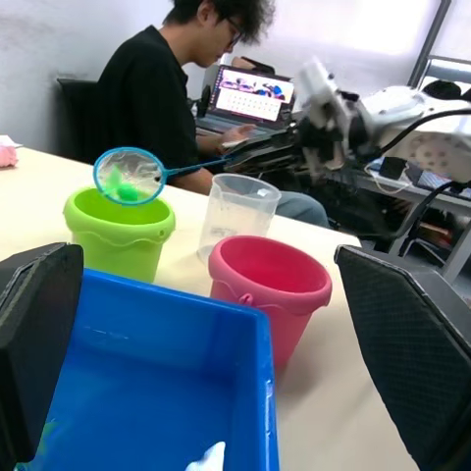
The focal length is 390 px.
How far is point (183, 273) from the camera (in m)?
0.474
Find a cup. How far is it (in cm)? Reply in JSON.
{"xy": [253, 206], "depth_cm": 43.3}
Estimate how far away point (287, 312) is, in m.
0.315
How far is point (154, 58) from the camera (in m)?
0.884
